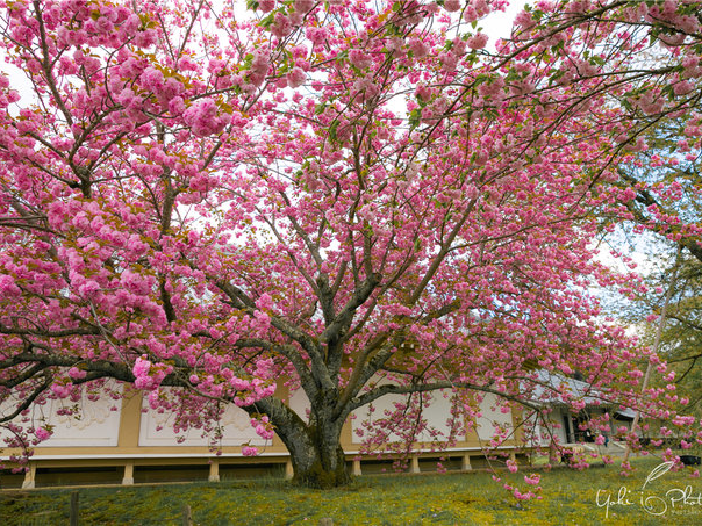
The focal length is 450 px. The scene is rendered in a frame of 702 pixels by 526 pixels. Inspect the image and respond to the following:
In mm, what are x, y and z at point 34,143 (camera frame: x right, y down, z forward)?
(-3531, -1336, 5153)

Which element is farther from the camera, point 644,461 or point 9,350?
point 644,461

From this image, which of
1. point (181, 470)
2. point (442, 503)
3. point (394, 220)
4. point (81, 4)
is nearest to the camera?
point (81, 4)

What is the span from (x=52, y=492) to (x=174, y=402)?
2.86 m

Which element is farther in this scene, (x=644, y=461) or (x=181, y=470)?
(x=644, y=461)

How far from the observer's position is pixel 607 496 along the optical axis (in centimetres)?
847

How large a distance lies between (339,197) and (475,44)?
12.9 feet

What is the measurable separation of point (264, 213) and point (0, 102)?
5.86m

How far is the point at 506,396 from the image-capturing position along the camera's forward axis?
28.0ft

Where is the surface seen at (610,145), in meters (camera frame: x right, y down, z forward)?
(3.07, -1.39, 5.28)

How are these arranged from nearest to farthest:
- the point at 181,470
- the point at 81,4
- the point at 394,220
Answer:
1. the point at 81,4
2. the point at 394,220
3. the point at 181,470

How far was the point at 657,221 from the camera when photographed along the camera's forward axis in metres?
9.06

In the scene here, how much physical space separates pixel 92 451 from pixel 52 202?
8820 mm

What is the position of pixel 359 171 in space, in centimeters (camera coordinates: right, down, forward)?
(13, -137, 674)

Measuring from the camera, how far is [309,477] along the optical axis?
888 cm

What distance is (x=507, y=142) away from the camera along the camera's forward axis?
544cm

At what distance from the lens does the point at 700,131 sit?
4.61 metres

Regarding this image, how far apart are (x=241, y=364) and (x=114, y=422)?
4.13 meters

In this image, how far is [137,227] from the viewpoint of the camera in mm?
5831

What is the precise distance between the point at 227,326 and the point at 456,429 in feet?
26.8

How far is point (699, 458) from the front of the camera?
1850 cm

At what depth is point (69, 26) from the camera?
4.01 m

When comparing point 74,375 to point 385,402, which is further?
point 385,402
